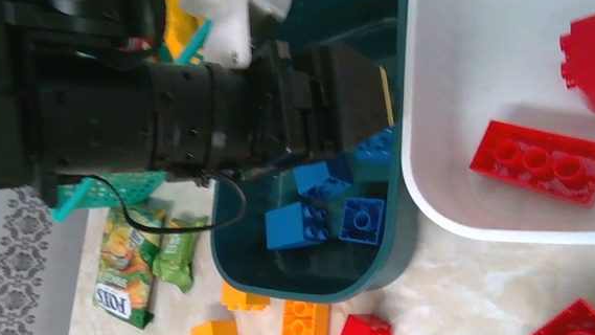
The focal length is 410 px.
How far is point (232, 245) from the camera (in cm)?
34.9
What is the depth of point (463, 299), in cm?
26.4
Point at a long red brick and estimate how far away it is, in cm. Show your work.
Position in the image: (539, 162)
Edge pixels: (532, 190), (549, 132)
Size in pixels = sqrt((549 - 532)**2 + (190 - 132)**2) = 60 px
True size ~ 3.3 cm
Depth = focal length * true size / size in pixels = 410 * 3.3 / 60 = 22.6 cm
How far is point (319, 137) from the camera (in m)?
0.210
